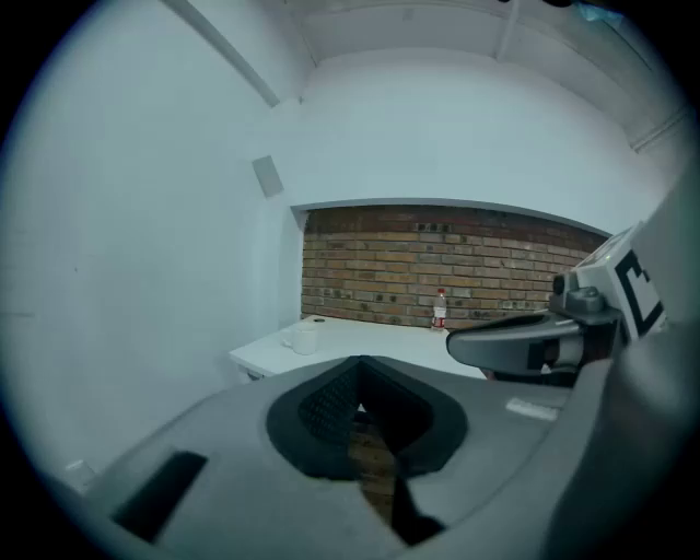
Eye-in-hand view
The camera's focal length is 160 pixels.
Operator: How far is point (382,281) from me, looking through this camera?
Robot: About 87.8 cm.
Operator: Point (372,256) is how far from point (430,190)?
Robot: Estimated: 43.8 cm.
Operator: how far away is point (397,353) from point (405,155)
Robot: The distance is about 88.8 cm.
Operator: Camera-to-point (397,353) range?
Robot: Looks like 55.8 cm.
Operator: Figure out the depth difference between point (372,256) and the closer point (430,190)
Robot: My estimate is 22.8 cm.
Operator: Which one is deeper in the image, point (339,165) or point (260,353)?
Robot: Looks like point (339,165).
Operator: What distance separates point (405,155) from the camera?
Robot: Its depth is about 67.6 cm.
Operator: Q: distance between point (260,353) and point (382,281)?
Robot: Close to 65.6 cm.
